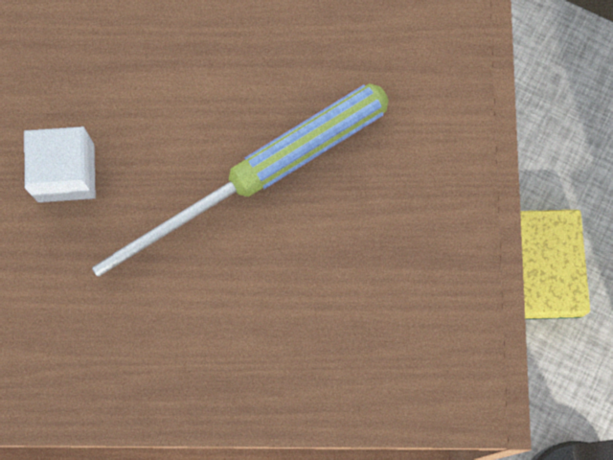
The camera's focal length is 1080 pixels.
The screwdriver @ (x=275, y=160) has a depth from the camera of 433 mm.
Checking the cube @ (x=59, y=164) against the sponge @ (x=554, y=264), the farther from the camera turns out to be the sponge.
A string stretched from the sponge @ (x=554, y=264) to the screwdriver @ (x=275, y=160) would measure 575 mm.
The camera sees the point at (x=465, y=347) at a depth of 428 mm.
